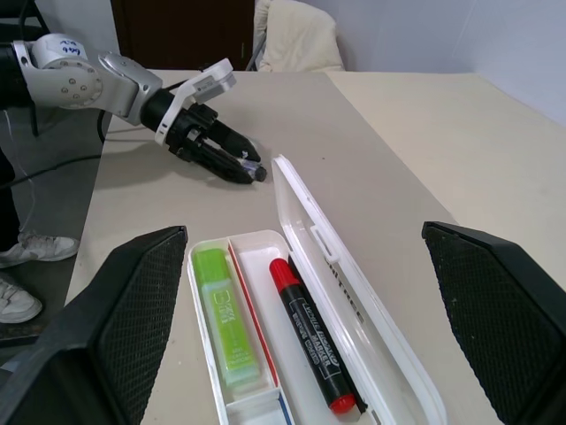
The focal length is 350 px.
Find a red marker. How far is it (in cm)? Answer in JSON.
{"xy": [325, 365], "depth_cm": 23.0}
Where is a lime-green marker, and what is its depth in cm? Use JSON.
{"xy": [236, 359], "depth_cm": 23.8}
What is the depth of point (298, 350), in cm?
25.6
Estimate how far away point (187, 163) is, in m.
0.43
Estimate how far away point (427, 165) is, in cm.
48.4
